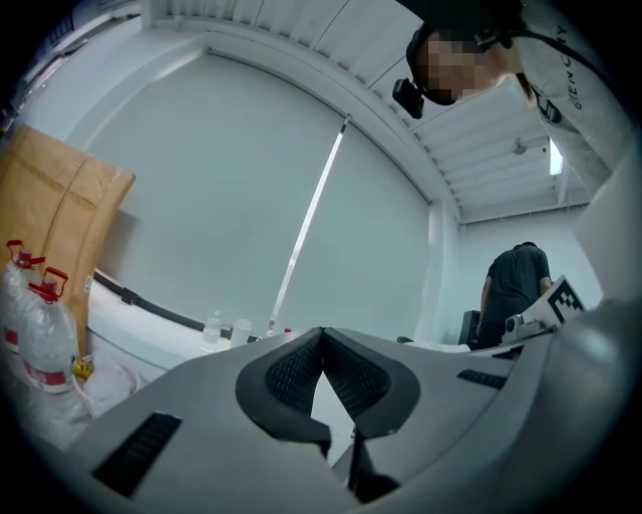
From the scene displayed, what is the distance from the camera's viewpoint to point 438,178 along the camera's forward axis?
1.780m

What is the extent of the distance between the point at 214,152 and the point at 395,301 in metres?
1.998

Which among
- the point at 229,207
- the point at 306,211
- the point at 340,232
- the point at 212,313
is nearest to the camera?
the point at 212,313

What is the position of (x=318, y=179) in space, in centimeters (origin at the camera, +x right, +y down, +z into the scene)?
(-2.2, -58.6, 109.5)

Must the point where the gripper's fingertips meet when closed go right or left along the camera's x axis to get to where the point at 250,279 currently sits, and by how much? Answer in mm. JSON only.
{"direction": "left", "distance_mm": 415}

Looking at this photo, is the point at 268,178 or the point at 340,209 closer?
the point at 268,178

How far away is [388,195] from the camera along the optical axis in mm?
1538

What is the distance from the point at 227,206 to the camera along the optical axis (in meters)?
0.774

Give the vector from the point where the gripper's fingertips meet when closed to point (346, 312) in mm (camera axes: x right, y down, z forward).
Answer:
(190, 400, 1027)

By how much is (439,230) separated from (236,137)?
8.655 ft

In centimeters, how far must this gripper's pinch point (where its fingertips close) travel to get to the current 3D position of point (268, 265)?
83.0

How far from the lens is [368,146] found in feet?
4.821

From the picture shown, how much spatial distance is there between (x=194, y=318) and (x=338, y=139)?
6.028 ft

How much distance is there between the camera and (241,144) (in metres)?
0.817

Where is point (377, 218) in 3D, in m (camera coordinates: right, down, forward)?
(0.547, -0.357, 1.396)

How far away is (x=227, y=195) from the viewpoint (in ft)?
2.546

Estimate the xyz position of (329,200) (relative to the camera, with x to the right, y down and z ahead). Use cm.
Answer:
(6.4, -42.4, 113.0)

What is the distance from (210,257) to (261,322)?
1.557ft

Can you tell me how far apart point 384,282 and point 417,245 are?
0.866m

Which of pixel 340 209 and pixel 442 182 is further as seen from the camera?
pixel 442 182

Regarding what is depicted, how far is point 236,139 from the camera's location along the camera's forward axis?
2.624 ft

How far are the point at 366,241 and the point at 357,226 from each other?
0.523ft

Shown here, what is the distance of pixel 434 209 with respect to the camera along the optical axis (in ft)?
6.752

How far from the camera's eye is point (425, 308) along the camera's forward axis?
5.611 ft

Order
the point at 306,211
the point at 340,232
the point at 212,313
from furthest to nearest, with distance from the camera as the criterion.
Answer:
the point at 340,232, the point at 306,211, the point at 212,313

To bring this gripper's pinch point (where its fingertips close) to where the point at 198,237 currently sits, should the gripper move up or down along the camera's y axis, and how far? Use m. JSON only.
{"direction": "up", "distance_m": 0.149}

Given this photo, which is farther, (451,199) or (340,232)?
(451,199)
